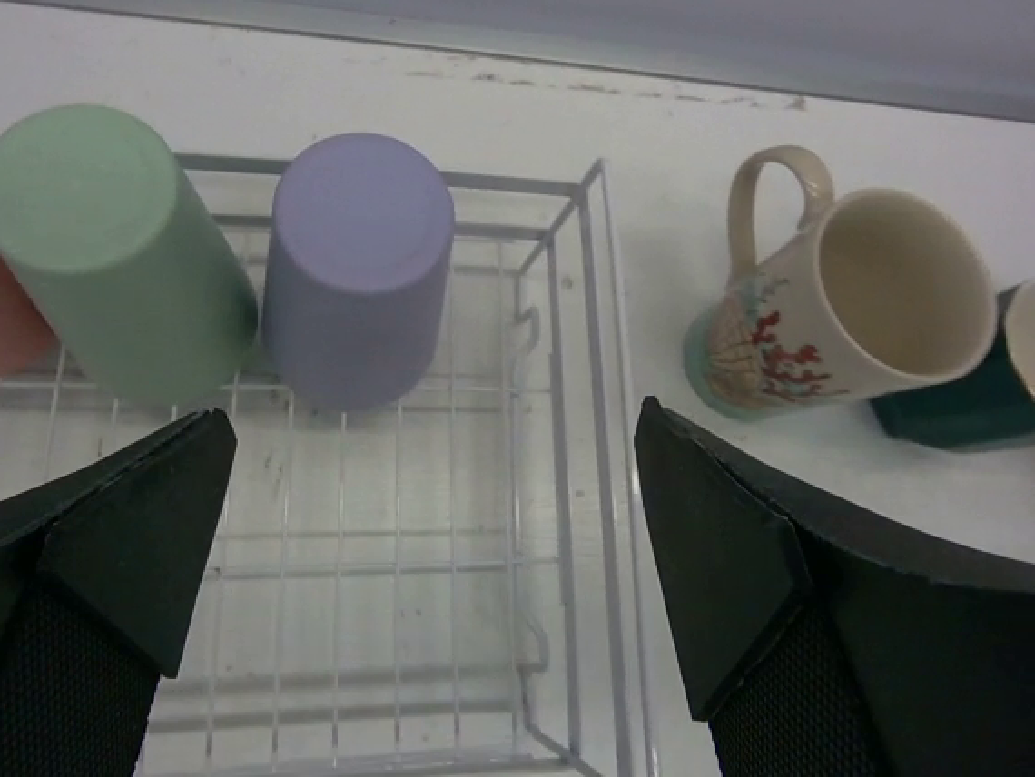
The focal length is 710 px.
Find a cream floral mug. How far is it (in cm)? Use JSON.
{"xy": [872, 304], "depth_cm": 35.9}
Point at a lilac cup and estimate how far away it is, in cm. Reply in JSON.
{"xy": [364, 209], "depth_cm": 23.4}
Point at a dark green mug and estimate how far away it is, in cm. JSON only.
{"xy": [975, 413], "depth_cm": 37.7}
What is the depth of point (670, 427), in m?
0.127
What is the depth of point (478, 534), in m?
0.381
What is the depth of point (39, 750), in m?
0.086
